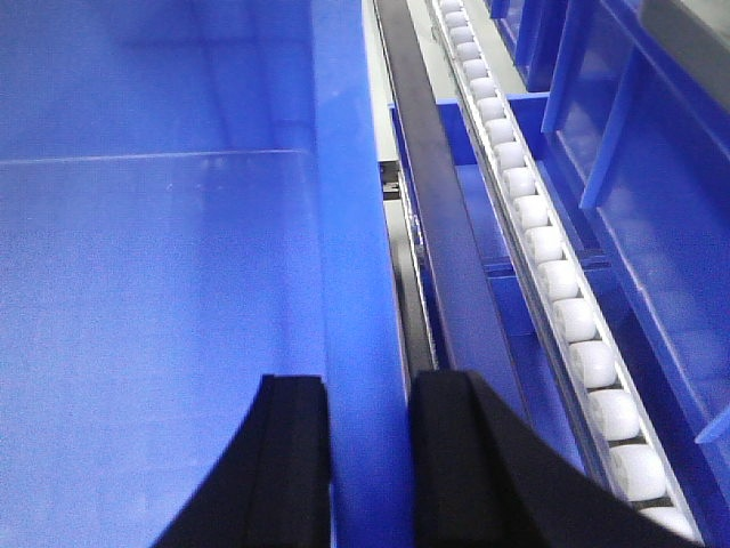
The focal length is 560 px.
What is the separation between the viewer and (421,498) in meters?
0.088

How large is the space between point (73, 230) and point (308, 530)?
0.283 metres

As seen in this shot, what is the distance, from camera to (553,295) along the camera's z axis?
40.7 centimetres

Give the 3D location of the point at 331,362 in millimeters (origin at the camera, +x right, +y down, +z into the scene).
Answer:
(-8, 24, 132)

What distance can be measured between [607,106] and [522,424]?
41.8 centimetres

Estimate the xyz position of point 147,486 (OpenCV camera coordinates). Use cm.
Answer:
(-9.7, 10.3, 25.8)

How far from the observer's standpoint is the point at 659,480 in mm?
316

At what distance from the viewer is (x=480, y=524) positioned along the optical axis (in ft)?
0.245

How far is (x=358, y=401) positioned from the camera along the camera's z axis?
122mm

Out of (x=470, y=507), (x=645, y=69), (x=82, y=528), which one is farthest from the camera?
(x=645, y=69)

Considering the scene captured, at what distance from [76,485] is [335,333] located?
0.187m

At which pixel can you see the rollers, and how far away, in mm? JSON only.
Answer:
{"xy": [576, 332], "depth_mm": 383}

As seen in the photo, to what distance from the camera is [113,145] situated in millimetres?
322

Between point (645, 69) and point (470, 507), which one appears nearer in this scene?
point (470, 507)

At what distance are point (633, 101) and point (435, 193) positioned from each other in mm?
143

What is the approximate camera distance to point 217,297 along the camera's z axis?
28.4 cm

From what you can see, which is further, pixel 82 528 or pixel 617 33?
pixel 617 33

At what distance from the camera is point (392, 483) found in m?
0.113
